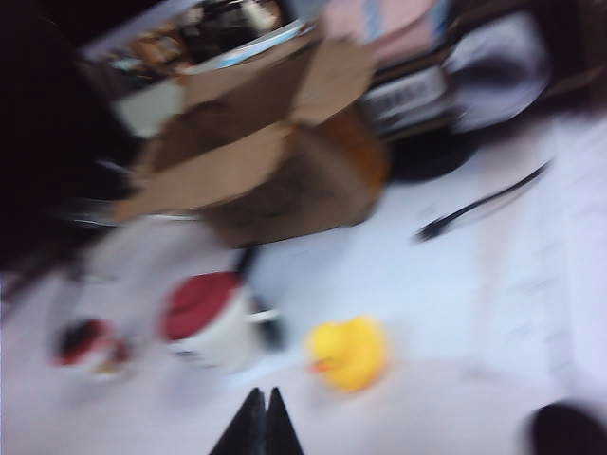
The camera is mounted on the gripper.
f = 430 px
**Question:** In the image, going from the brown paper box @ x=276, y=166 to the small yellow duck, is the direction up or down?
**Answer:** down

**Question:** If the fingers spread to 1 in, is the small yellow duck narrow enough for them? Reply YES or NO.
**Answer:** NO

